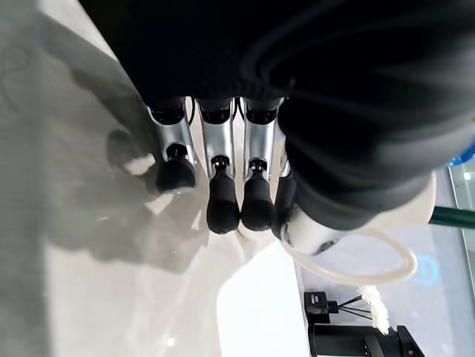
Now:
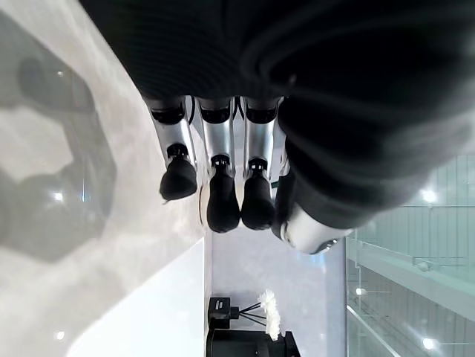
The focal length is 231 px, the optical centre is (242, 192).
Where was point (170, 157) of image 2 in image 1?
on the gripper
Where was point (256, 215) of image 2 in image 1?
on the gripper
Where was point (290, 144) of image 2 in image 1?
on the gripper
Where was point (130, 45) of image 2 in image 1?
on the gripper
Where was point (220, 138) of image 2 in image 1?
on the gripper
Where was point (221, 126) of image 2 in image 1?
on the gripper
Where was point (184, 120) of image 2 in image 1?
on the gripper
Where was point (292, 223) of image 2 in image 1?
on the gripper
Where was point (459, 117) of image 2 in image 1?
on the gripper
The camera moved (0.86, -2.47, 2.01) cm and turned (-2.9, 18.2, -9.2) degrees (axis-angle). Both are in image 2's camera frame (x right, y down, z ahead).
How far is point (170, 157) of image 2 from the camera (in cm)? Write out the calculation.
Same point in image 1: it moves with the camera, so can't triangulate
Depth ≈ 13.1 cm
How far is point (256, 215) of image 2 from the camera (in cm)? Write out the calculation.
Same point in image 1: it moves with the camera, so can't triangulate
Depth ≈ 13.0 cm
